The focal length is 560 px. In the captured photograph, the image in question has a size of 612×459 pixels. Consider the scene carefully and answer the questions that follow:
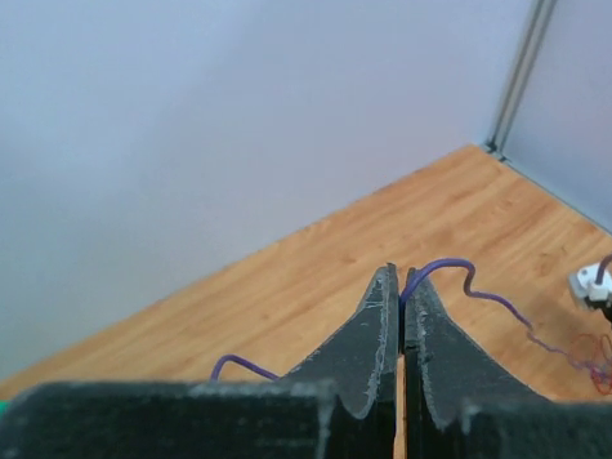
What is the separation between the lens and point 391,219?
860 millimetres

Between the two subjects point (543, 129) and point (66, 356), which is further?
point (543, 129)

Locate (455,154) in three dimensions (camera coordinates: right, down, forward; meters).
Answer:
(0.277, -0.140, 1.000)

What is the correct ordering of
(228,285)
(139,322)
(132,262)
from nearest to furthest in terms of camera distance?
1. (132,262)
2. (139,322)
3. (228,285)

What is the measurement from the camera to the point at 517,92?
3.226 feet

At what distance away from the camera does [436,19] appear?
2.440ft

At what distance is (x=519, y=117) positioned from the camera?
1.015 meters

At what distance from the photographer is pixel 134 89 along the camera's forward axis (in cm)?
53.2

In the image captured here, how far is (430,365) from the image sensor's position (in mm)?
82

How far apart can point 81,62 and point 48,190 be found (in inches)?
4.82

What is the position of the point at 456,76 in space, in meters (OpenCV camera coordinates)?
(0.241, -0.245, 0.858)

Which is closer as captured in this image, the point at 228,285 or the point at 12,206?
the point at 12,206

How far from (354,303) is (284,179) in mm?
186

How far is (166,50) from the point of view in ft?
1.732

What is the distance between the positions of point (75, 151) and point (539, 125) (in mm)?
795

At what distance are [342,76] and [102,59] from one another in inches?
11.51

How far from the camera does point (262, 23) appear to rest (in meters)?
0.574
